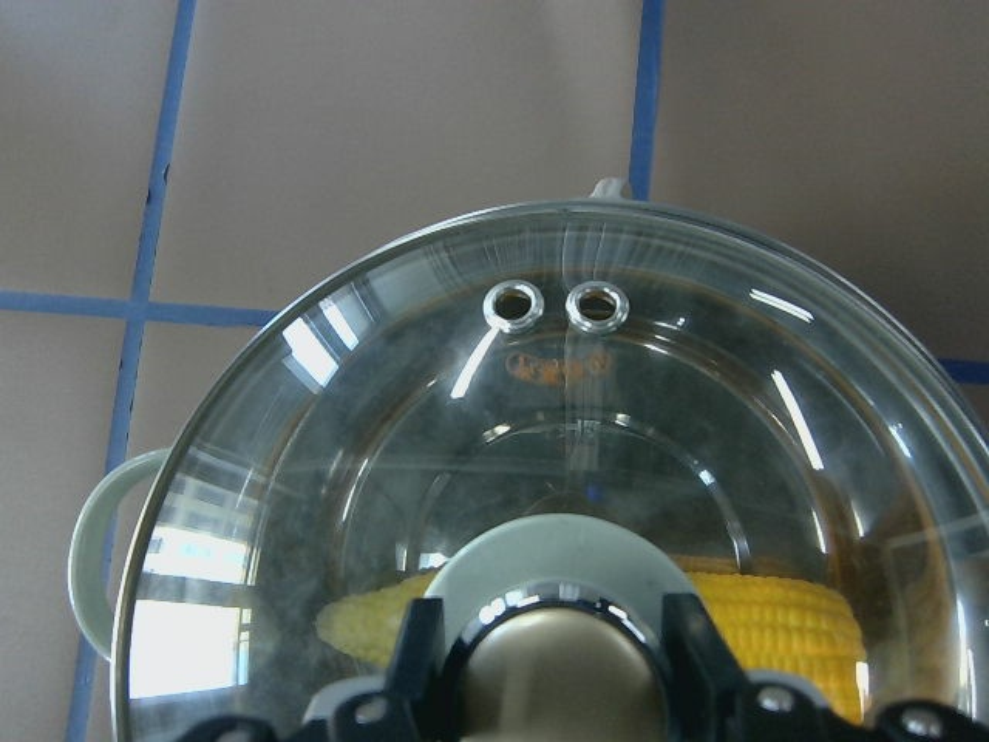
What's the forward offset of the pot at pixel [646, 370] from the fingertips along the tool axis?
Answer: about 67 mm
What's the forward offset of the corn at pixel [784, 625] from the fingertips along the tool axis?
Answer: about 45 mm
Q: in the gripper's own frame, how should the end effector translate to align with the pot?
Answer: 34 mm to the right, 53 mm up
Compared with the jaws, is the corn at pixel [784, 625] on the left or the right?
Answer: right
